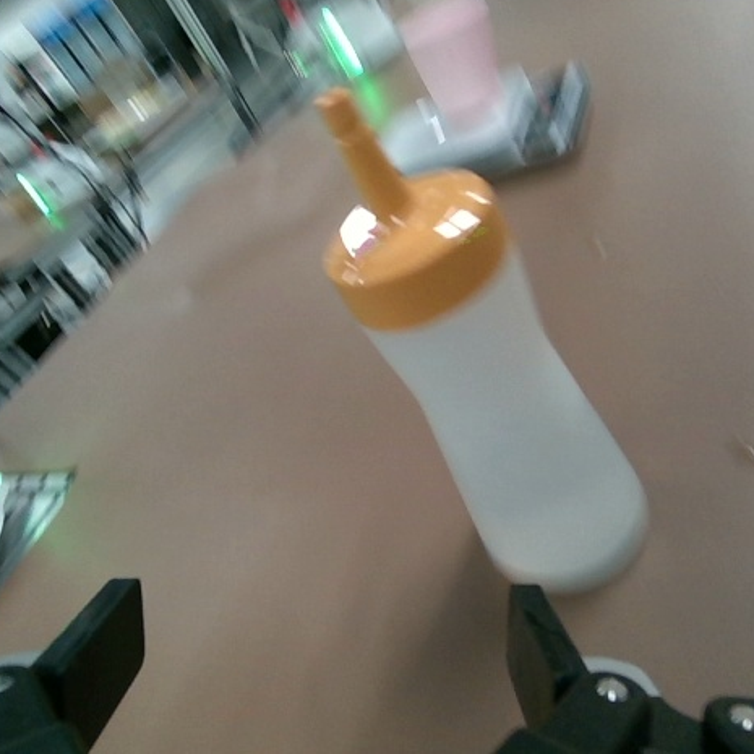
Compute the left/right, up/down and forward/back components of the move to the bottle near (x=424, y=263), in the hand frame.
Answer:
right: 2.2 centimeters / up: 8.5 centimeters / back: 1.4 centimeters
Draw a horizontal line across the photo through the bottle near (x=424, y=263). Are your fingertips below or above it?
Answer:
below
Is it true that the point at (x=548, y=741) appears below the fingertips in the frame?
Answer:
yes
